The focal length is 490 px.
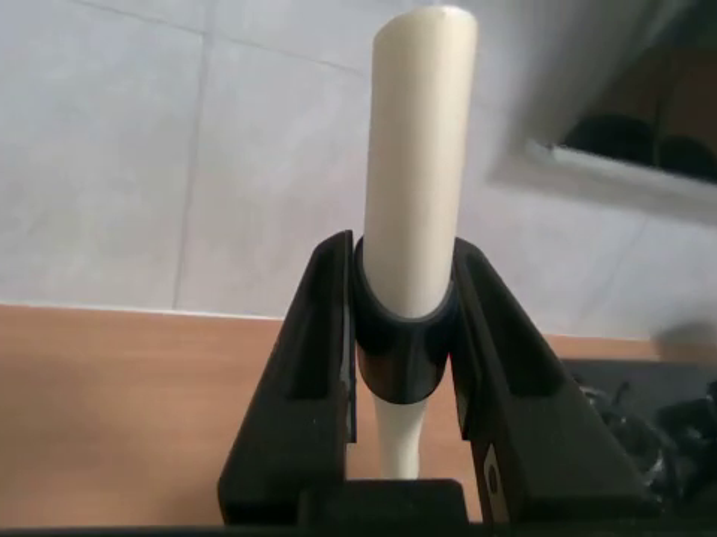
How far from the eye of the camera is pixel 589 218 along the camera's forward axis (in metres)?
0.825

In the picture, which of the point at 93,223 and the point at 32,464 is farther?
the point at 93,223

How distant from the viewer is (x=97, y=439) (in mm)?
525

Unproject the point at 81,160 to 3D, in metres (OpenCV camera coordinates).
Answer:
(-0.343, -0.134, 0.596)

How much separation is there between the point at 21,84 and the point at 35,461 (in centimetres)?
40.6

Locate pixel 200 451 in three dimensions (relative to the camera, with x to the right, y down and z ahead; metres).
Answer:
(-0.183, 0.211, 0.555)

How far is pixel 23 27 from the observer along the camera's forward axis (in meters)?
0.504

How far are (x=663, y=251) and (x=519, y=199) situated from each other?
0.945 ft

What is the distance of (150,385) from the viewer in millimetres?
609

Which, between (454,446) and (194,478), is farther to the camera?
(454,446)

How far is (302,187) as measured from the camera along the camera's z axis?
704 mm

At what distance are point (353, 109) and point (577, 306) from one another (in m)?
0.567

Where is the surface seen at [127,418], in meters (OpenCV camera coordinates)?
(-0.269, 0.175, 0.558)

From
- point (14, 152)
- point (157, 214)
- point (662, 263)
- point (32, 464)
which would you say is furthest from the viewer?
point (662, 263)

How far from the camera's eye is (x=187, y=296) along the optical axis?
29.85 inches

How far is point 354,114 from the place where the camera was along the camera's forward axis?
662 millimetres

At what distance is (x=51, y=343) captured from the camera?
611mm

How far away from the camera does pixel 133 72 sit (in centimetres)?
55.8

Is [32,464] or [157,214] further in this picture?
[157,214]

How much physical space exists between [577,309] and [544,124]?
37.3 cm

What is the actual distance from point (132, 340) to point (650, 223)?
836mm

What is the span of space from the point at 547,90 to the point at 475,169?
149 millimetres

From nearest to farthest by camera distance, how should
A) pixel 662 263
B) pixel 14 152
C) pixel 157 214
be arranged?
pixel 14 152 < pixel 157 214 < pixel 662 263
